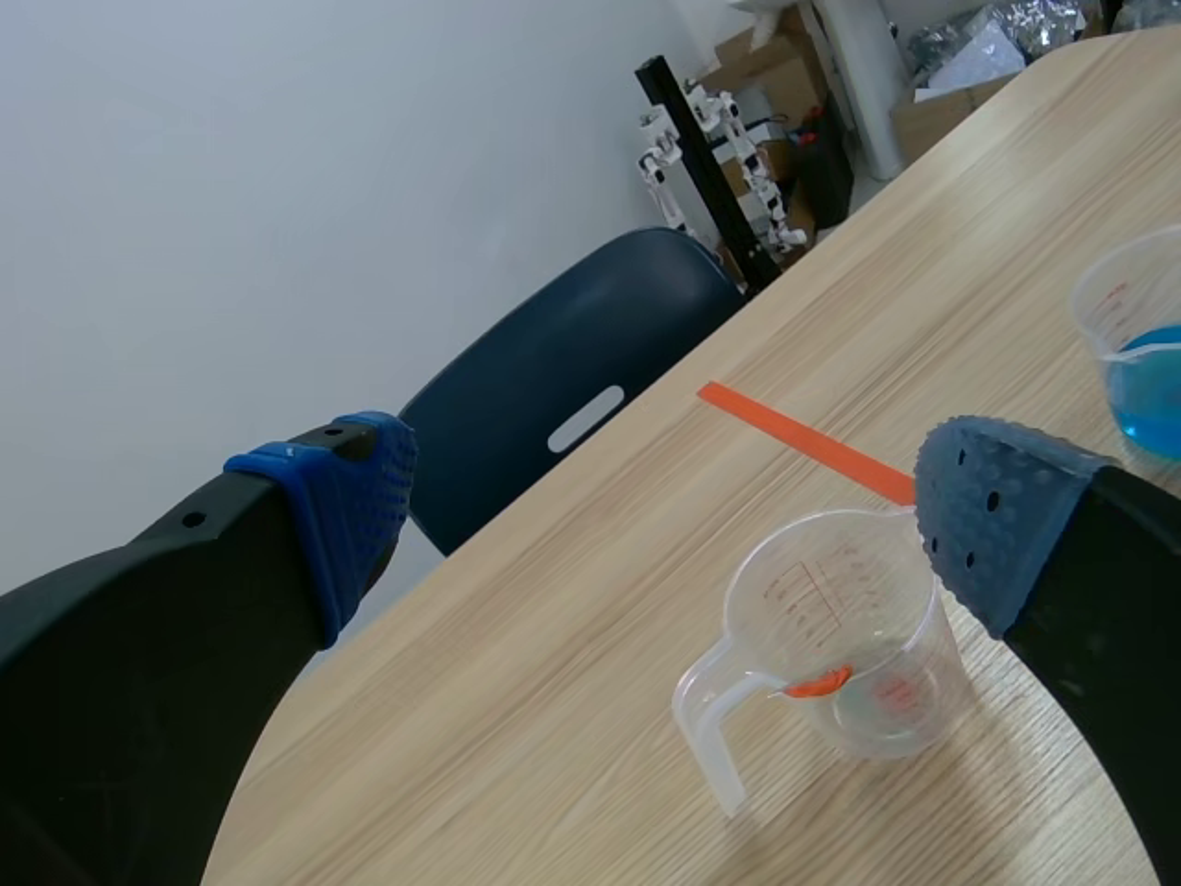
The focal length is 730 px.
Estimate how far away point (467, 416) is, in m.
0.787
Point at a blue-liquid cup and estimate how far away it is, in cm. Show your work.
Position in the image: (1126, 303)
Edges: (1125, 244), (1125, 434)
Size in the image = 434 − 244 = 190 px
Physical size ≈ 9.4 cm
Depth = focal length × physical size ÷ size in the image = 730 × 9.4 ÷ 190 = 36.1 cm
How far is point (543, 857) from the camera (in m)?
0.385
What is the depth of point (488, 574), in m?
0.601
